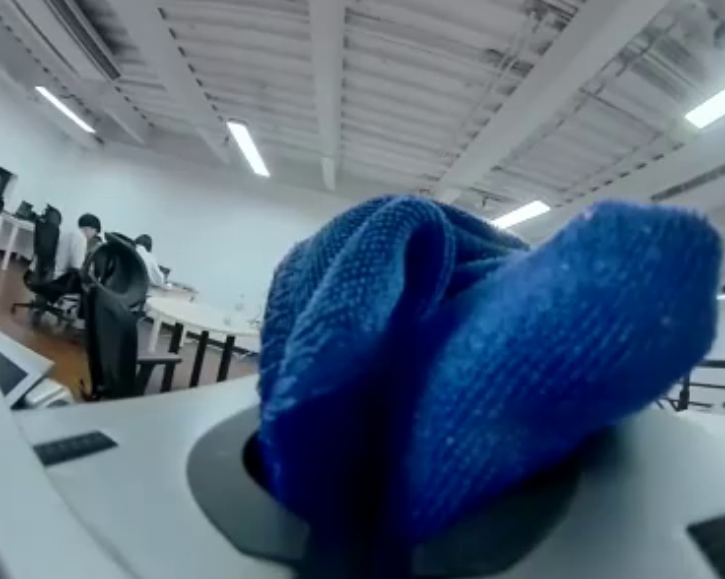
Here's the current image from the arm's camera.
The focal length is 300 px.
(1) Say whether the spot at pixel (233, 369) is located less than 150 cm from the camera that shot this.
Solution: No
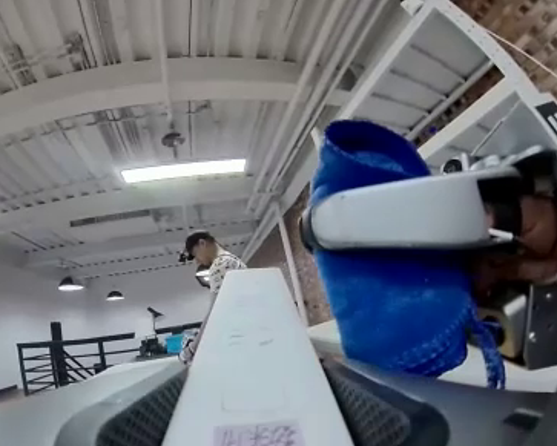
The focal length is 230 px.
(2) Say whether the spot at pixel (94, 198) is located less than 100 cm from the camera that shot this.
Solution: No
